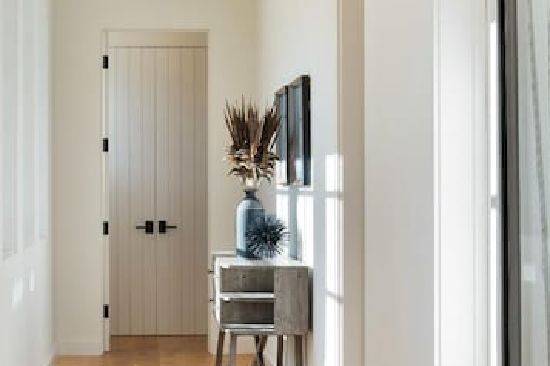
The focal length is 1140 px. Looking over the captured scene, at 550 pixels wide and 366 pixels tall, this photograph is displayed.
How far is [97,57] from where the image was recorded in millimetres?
8573

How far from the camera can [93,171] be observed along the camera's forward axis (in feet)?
28.2

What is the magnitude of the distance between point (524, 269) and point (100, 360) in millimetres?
6733

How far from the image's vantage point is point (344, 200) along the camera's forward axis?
4948mm

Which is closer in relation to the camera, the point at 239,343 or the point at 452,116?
the point at 452,116

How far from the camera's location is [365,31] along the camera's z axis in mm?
4359

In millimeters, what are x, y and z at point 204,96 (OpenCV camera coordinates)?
(-607, -746, 9776)

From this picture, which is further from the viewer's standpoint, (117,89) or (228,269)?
(117,89)

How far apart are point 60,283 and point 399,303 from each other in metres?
5.22

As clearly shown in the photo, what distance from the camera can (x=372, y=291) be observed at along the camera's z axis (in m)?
4.21

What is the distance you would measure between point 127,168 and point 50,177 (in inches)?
61.2

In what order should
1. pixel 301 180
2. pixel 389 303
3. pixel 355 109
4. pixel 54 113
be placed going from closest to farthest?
1. pixel 389 303
2. pixel 355 109
3. pixel 301 180
4. pixel 54 113

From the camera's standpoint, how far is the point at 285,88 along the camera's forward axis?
21.7ft

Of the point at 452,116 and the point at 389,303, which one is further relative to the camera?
the point at 389,303

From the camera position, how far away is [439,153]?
3255mm

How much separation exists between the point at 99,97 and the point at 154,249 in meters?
1.65

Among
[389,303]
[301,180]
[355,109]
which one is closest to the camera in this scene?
[389,303]

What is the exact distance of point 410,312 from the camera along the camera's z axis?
3584 millimetres

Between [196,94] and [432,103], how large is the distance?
6.59 m

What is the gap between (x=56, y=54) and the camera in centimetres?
853

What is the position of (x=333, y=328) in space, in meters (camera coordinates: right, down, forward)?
(0.27, 0.67, 5.20)

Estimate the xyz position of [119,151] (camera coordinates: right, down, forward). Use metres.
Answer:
(-1.32, -0.27, 9.71)

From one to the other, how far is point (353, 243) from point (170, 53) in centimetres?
518
